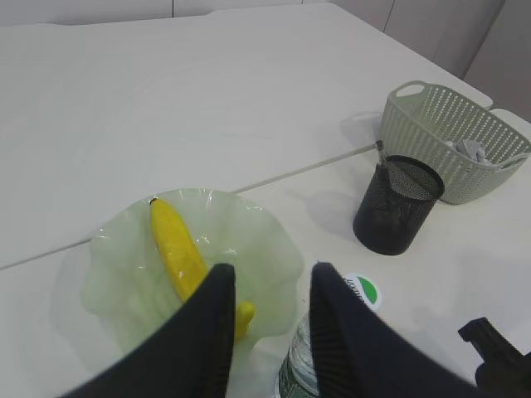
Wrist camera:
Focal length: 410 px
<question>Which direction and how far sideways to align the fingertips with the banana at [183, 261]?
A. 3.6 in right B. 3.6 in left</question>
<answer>B. 3.6 in left</answer>
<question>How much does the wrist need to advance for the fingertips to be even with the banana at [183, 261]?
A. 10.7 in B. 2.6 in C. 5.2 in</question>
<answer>A. 10.7 in</answer>
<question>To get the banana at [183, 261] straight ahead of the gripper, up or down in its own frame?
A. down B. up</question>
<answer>A. down</answer>
